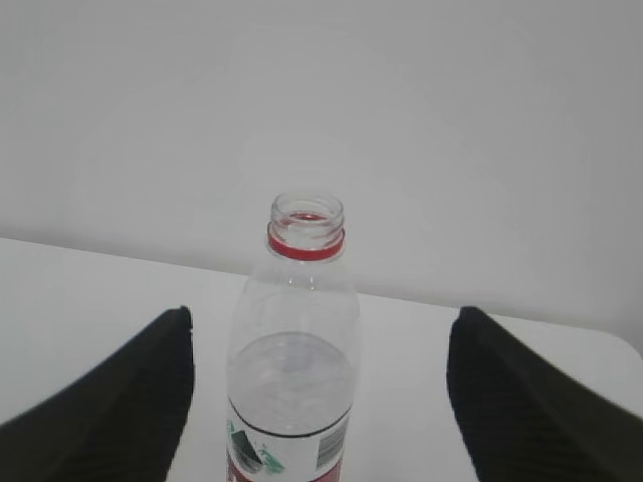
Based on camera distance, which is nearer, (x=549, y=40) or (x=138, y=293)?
(x=549, y=40)

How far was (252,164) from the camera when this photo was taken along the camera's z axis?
46.9cm

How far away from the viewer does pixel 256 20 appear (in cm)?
39.9

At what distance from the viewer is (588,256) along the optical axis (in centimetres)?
47.8

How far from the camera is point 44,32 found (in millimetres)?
426

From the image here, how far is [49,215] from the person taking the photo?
1.744 feet

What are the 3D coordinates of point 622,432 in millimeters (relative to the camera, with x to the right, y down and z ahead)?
(42, 29, 69)

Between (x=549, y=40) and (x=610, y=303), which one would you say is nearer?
(x=549, y=40)

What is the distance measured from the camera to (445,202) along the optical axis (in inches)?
18.35

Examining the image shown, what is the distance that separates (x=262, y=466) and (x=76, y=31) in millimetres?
383

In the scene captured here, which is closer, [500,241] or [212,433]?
[212,433]

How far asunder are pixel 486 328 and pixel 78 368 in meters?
0.380

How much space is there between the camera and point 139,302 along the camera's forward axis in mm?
467

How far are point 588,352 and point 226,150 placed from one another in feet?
1.277

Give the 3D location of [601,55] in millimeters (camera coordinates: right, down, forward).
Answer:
(214, -129, 383)

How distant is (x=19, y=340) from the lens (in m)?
0.411

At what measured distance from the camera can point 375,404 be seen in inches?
15.34

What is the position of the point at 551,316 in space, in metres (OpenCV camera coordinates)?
(0.238, 0.099, 0.520)

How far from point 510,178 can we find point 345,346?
0.974 ft

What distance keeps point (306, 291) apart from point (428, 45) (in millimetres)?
275

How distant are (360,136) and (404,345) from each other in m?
0.195
